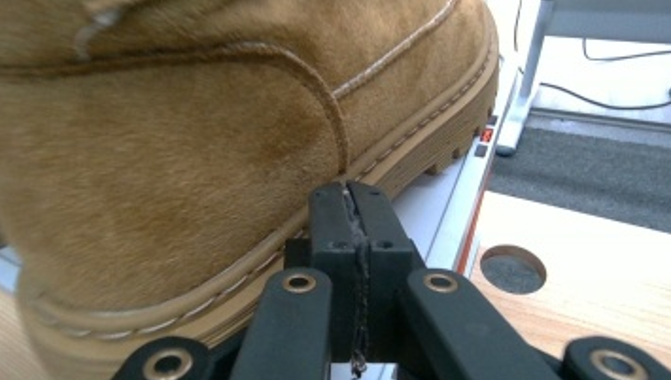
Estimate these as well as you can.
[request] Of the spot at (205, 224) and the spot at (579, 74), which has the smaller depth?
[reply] spot at (205, 224)
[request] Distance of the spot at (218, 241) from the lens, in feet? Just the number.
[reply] 0.4
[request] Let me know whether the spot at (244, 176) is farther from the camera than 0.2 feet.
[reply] Yes
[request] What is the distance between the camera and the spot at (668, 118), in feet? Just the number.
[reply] 4.8
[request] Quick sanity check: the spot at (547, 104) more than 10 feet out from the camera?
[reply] No
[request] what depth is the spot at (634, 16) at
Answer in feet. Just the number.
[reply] 4.4
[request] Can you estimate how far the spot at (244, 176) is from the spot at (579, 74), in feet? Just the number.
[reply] 6.4
